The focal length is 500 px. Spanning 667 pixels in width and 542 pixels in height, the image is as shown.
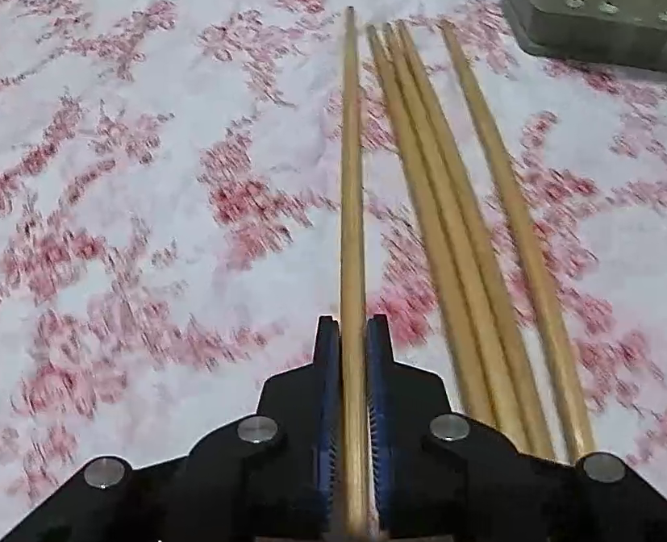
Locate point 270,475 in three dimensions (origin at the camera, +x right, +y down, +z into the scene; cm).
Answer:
(-1.0, 3.2, 7.2)

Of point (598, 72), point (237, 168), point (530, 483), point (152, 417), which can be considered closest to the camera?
point (530, 483)

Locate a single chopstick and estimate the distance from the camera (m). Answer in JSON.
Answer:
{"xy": [352, 183], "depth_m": 0.161}

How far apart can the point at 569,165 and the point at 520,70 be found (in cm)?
5.9

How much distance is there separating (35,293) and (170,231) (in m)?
0.051

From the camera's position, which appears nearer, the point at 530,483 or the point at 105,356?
the point at 530,483

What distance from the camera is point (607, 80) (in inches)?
7.78

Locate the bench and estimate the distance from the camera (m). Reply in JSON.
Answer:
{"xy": [31, 208], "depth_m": 0.158}

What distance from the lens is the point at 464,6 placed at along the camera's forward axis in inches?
8.84

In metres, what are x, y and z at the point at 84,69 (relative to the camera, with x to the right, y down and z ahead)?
(-0.119, -0.091, 0.200)

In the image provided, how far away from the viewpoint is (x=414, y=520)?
0.065 m

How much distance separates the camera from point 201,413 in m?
0.124

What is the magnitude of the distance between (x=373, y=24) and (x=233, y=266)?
139mm

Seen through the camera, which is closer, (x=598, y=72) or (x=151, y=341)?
(x=151, y=341)

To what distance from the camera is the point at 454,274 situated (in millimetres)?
142

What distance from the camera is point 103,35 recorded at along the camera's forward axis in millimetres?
215

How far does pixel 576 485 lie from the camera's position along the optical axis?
65 mm

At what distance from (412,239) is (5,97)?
201mm

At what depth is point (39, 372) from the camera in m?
0.127
